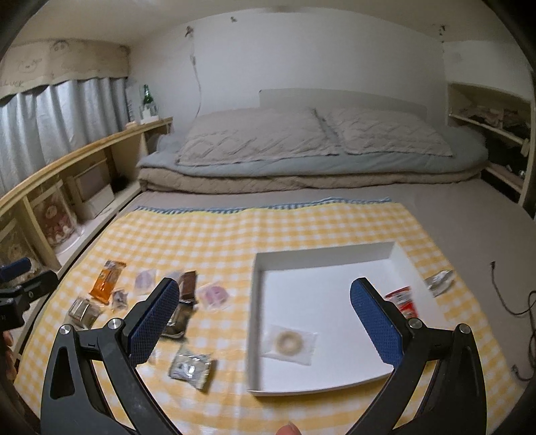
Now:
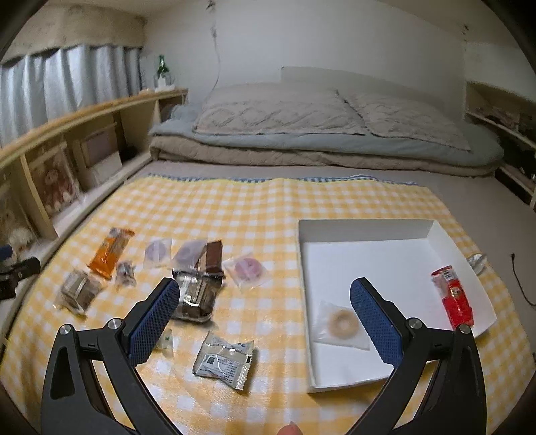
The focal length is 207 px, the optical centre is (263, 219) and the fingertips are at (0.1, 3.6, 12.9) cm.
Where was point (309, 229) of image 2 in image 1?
[268, 260]
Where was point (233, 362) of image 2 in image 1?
[196, 369]
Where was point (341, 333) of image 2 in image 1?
[285, 350]
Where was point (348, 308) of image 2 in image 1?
[293, 329]
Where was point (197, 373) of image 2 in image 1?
[171, 376]
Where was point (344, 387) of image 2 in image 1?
[286, 394]
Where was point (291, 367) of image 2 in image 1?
[241, 375]
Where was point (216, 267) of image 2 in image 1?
[190, 293]
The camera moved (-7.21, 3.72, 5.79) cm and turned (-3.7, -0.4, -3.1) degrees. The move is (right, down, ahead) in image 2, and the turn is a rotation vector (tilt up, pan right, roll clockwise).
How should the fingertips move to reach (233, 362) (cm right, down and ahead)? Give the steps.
Match in image 1: (196, 369)
Lens distortion: too large to triangulate
Depth ≈ 18.1 cm
Right of the camera ≈ -3.3 cm
Down from the camera ≈ 15.3 cm
Offset = (right, down, depth) − fingertips = (-3.3, 15.3, 18.1) − (0.1, 3.6, 12.9) = (-3.4, 11.7, 5.2) cm
Would closing now pinch that exact spot? no
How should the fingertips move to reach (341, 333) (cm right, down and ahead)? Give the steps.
Match in image 1: (285, 350)
Lens distortion: too large to triangulate
Depth ≈ 21.5 cm
Right of the camera ≈ 9.6 cm
Down from the camera ≈ 14.0 cm
Offset = (right, down, depth) − fingertips = (9.6, 14.0, 21.5) − (0.1, 3.6, 12.9) = (9.5, 10.4, 8.6) cm
Would closing now pinch that exact spot? no
